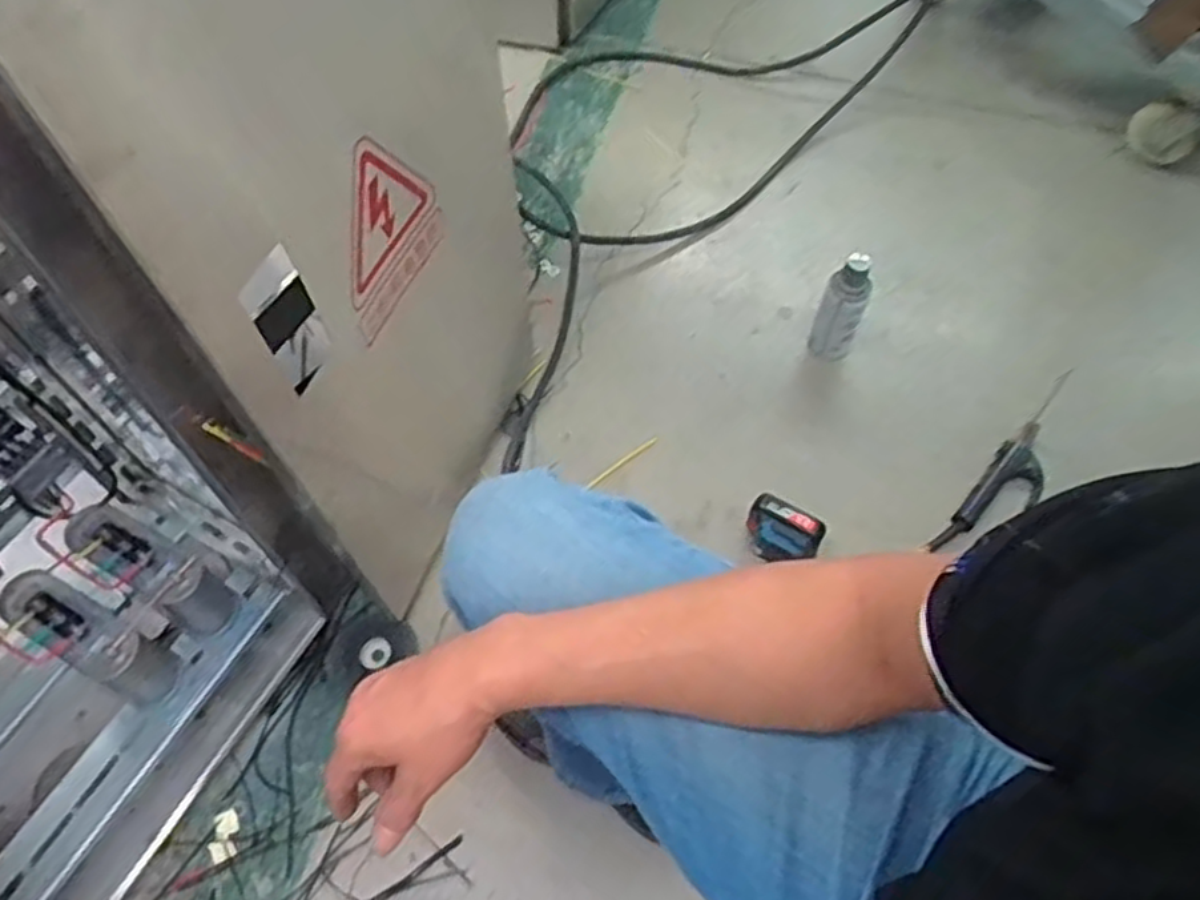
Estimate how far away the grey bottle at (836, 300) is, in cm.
128.9
